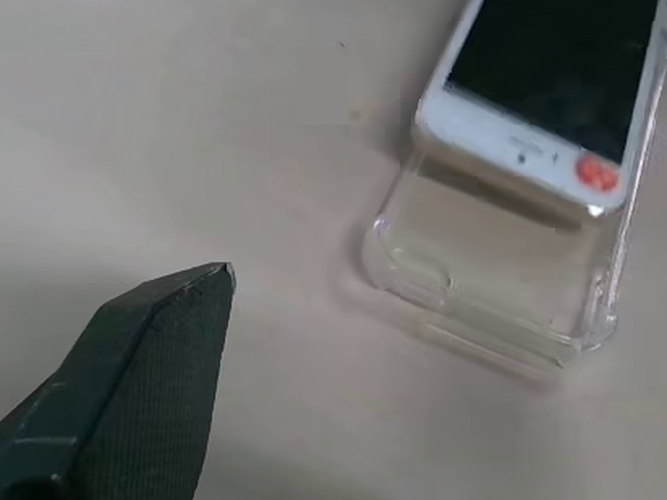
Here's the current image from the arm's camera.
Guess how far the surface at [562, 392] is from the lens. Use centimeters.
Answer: In this image, the depth of the surface at [562, 392] is roughly 13.2 cm.
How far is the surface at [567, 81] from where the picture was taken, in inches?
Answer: The surface at [567, 81] has a depth from the camera of 6.5 in.
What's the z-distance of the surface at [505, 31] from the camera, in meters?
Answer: The estimated depth of the surface at [505, 31] from the camera is 0.174 m.
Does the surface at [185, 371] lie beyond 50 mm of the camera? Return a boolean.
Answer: true
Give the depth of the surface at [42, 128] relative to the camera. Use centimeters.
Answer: The range from the camera to the surface at [42, 128] is 15.4 cm.
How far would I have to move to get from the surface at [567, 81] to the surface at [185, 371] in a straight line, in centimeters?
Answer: The distance separating the surface at [567, 81] and the surface at [185, 371] is roughly 13.1 cm.
